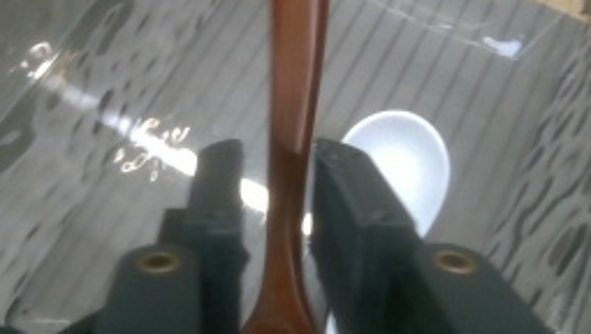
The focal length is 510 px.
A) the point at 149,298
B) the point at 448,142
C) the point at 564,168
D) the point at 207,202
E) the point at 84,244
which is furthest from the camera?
the point at 448,142

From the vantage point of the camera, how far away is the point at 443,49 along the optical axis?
23.1 centimetres

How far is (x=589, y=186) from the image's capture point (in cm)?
15.0

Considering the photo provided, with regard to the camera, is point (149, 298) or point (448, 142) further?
point (448, 142)

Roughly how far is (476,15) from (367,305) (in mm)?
192

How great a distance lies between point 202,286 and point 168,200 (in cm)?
13.4

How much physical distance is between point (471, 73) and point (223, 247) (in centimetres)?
18.1

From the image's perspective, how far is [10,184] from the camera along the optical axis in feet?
0.491

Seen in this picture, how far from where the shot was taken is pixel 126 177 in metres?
0.205

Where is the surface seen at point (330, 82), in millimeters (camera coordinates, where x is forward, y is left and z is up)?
(223, -15, 37)

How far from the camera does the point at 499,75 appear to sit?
0.229 m

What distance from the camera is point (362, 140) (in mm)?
193

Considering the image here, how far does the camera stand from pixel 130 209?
7.93 inches

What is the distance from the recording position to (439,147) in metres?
0.193

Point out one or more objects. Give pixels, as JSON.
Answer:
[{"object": "brown wooden spoon", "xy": [297, 100]}]

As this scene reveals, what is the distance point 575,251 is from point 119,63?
0.152m

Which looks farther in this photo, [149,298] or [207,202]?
[207,202]

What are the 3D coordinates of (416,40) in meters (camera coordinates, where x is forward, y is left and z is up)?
(0.231, -0.053, 0.057)
